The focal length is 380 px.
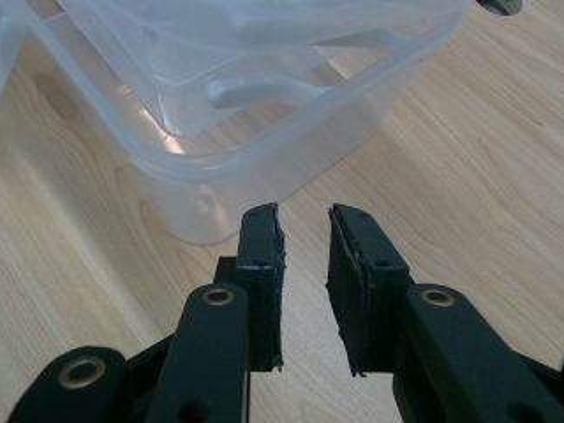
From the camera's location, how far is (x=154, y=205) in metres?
0.234

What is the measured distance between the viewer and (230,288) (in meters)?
0.073

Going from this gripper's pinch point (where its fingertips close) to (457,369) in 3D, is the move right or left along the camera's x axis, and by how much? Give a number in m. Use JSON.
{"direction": "right", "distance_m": 0.020}

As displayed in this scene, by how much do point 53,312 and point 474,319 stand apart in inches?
8.24

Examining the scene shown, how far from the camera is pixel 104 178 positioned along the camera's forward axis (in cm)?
23.6

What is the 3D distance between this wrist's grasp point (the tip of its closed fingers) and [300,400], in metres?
0.130

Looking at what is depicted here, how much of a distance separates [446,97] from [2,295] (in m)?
0.329

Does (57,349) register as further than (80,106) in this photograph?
No

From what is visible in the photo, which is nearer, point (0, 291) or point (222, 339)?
point (222, 339)

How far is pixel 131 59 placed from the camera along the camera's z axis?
0.271m

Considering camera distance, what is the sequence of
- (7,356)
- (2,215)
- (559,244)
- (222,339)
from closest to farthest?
1. (222,339)
2. (7,356)
3. (2,215)
4. (559,244)

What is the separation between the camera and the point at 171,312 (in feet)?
0.693

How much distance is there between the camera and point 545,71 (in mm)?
336

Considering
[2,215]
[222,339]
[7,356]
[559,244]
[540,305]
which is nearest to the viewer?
[222,339]

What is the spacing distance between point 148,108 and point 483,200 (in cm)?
24.1

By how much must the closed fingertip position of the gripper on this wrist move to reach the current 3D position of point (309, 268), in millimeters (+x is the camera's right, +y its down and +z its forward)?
(11, 26, 121)

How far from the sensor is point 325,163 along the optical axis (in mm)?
254

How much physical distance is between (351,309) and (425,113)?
249mm

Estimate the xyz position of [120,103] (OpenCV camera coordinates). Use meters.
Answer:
(-0.111, -0.075, 0.259)

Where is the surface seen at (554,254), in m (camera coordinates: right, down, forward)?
(0.184, 0.029, 0.263)

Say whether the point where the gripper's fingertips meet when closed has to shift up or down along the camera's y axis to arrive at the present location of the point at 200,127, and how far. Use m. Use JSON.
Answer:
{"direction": "up", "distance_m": 0.066}

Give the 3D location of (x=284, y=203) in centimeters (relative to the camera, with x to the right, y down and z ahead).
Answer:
(0.2, -0.5, 24.9)

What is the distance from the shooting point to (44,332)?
0.646ft

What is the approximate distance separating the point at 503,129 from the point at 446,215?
9.8 centimetres

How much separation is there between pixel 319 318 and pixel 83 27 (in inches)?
10.27

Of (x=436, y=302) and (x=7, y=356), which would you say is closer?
(x=436, y=302)

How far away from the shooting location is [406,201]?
26.2 centimetres
